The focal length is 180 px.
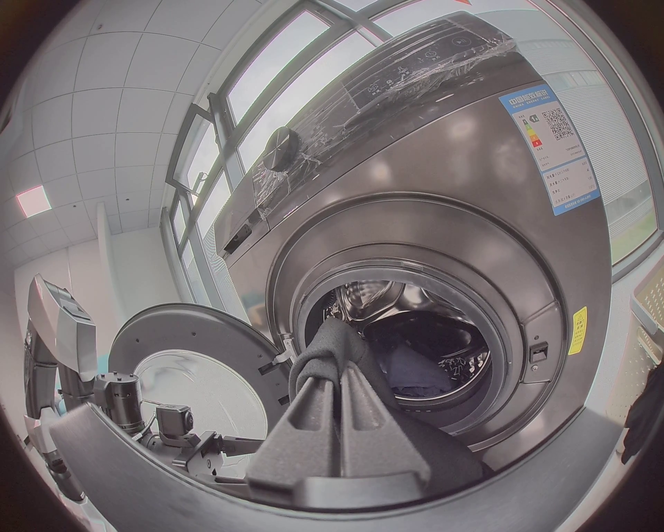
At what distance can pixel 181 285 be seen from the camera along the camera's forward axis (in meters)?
2.679

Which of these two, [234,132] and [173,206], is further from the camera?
[173,206]

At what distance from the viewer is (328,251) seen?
8.90 inches

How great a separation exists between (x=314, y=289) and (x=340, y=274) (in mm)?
53

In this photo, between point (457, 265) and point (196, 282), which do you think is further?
point (196, 282)

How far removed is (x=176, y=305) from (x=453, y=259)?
43.2 cm

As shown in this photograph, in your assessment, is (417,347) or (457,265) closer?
(457,265)

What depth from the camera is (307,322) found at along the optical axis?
28.5cm

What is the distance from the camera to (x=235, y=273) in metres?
0.362

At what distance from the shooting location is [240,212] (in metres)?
0.285

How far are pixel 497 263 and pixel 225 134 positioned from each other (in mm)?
2161

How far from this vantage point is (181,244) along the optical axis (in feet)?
8.514

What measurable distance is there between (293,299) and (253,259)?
0.334 feet

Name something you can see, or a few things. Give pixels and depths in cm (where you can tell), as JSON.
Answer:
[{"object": "open door", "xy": [193, 361], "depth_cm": 25.2}, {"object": "garment", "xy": [332, 347]}]

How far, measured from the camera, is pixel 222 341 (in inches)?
10.82

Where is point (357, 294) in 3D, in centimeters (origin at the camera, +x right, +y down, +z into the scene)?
(7.9, 9.0, 56.9)

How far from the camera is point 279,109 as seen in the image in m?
1.073

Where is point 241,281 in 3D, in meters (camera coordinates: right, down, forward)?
(-0.190, 0.032, 0.354)
